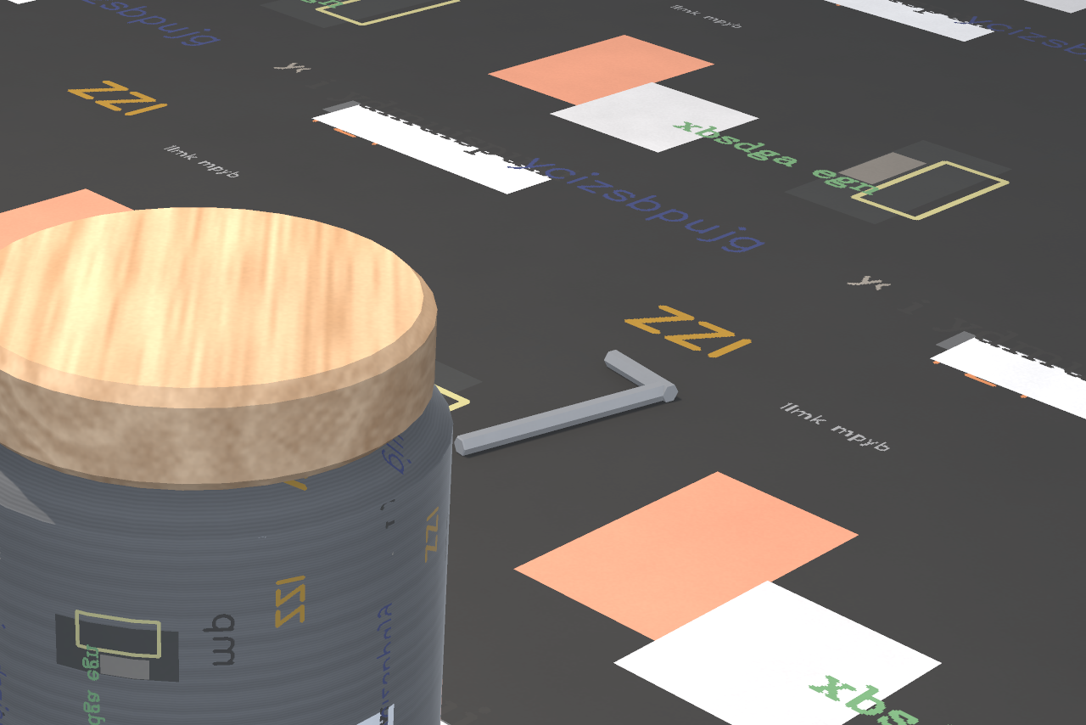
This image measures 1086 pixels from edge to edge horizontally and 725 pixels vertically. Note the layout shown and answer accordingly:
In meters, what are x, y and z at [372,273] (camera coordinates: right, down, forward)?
(-0.025, -0.013, 0.372)

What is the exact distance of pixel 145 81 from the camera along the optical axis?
0.782 m

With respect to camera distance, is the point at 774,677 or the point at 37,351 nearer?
the point at 37,351

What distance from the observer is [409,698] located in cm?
37.1

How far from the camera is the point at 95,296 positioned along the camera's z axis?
0.360 meters

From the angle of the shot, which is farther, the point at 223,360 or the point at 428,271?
the point at 428,271

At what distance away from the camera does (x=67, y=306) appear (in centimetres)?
35.6

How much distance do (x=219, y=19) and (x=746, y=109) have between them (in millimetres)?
180

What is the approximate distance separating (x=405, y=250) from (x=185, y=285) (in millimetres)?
308

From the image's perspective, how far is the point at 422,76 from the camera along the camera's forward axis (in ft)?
2.623

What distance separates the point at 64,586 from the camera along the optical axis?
344mm

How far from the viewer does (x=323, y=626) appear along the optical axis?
35.1 cm

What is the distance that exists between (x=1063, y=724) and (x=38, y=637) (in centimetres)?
21.2

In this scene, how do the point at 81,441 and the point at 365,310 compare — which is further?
the point at 365,310

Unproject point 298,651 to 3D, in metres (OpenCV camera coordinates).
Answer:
(-0.033, 0.039, 0.351)

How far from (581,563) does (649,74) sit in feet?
1.044

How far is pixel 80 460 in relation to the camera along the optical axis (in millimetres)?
339
